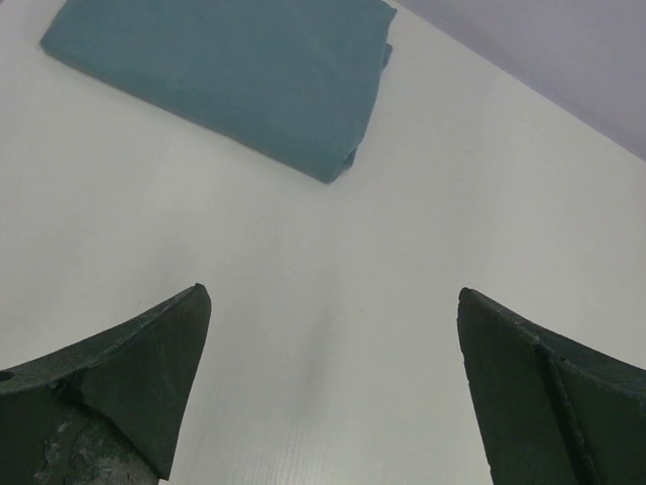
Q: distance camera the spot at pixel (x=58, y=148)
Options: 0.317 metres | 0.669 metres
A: 0.317 metres
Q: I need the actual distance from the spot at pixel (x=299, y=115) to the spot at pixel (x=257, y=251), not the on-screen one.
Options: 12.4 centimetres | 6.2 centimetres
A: 12.4 centimetres
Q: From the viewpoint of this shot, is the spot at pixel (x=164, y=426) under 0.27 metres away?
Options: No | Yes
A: Yes
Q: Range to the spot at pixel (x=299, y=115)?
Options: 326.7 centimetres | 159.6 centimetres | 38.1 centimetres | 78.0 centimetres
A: 38.1 centimetres
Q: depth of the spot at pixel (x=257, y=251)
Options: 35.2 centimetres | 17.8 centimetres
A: 35.2 centimetres
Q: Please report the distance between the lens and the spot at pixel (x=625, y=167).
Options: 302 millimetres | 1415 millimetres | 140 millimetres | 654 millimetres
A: 654 millimetres
